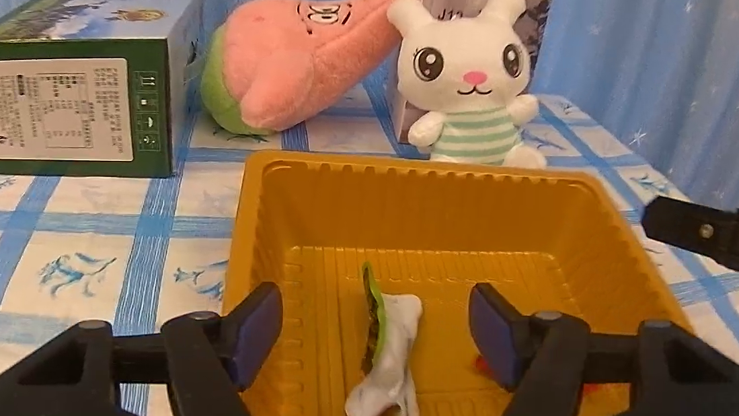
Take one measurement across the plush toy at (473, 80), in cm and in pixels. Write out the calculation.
Actual span ≈ 12.1 cm
Endpoints: (400, 90), (529, 73)
Span in the image = √((529 - 400)² + (90 - 73)²) = 130 px
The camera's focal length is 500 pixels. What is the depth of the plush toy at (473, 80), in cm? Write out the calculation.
Depth = focal length · actual span / span in the image = 500 · 12.1 / 130 = 46.5 cm
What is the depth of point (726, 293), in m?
0.389
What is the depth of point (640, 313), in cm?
30.0
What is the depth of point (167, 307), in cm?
30.5
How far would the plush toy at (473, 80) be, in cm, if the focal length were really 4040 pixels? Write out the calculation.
Depth = focal length · actual span / span in the image = 4040 · 12.1 / 130 = 376.0 cm
